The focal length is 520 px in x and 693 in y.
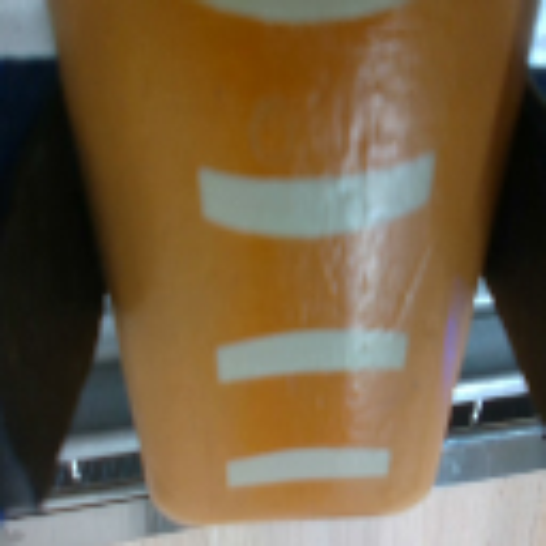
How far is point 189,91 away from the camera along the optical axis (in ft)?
0.24

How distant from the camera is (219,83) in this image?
7.1cm

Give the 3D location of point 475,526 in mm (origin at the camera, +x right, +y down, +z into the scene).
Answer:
(119, 113, 314)

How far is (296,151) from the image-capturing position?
76 millimetres

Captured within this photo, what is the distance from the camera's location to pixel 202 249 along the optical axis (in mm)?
85

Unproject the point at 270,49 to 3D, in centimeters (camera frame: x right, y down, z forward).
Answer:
(0.0, -2.2, 6.9)

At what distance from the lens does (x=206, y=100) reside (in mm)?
72

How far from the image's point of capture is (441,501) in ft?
0.99

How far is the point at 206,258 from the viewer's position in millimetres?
86

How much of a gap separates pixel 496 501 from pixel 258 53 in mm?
298

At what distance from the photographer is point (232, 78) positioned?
71mm

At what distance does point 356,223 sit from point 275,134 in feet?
0.06

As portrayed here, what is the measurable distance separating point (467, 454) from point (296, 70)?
7.42 inches

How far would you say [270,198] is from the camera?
7.9 centimetres

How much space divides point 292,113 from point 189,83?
0.047 feet

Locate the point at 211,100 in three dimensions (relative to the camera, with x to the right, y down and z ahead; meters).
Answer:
(-0.009, -0.018, 0.072)
